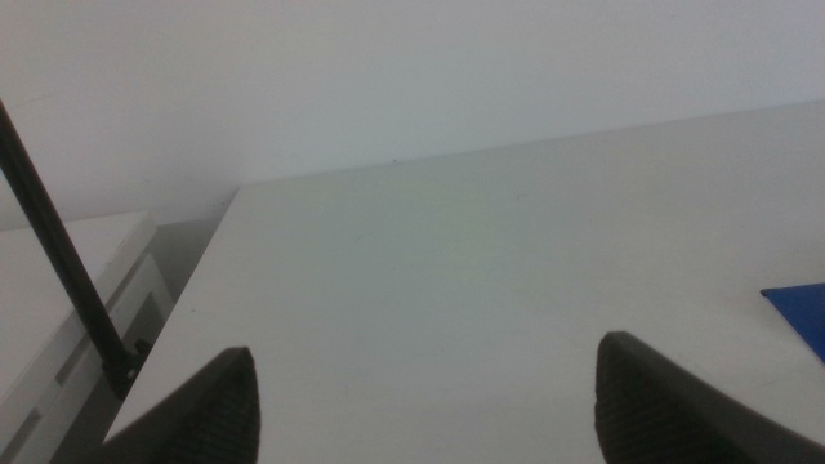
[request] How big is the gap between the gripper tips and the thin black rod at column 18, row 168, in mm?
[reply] 416 mm
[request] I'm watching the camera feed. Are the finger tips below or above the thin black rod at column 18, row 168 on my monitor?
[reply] below
